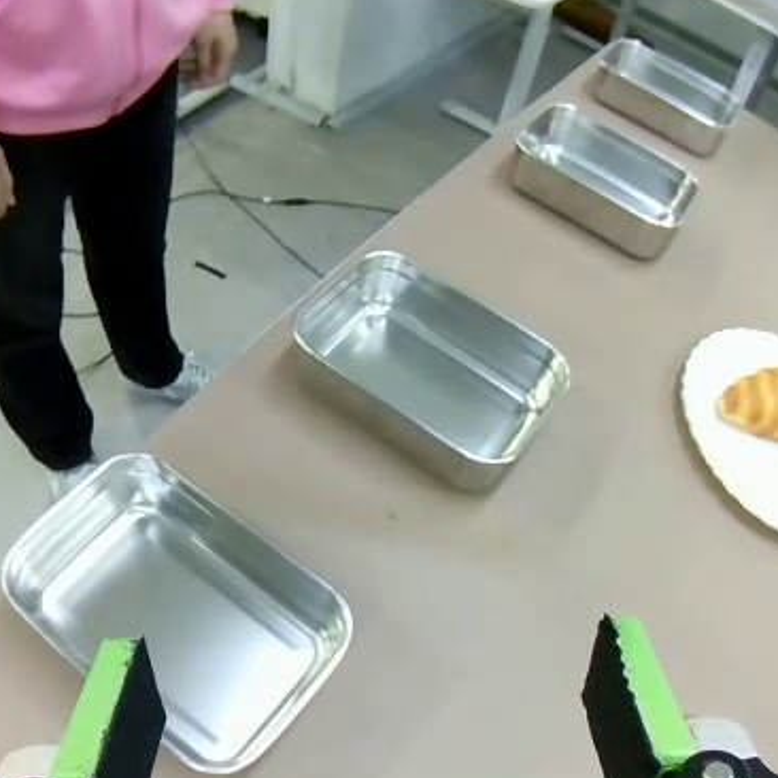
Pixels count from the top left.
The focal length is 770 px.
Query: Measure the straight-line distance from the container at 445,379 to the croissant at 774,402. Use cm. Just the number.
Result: 29
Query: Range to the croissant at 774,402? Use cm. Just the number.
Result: 57
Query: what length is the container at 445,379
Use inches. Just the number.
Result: 8
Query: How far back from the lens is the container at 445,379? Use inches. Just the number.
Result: 23
